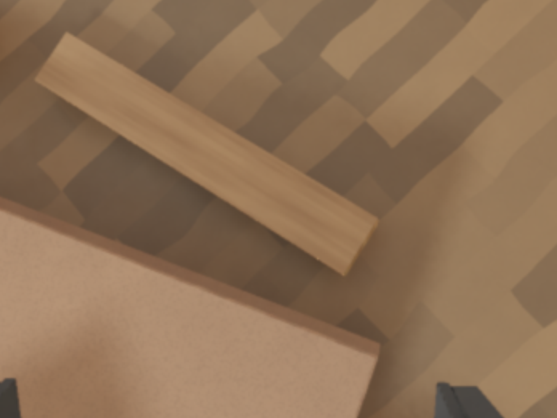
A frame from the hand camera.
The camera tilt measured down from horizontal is 76 degrees.
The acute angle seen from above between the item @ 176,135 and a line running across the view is 33 degrees.
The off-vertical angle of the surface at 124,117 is 90 degrees.
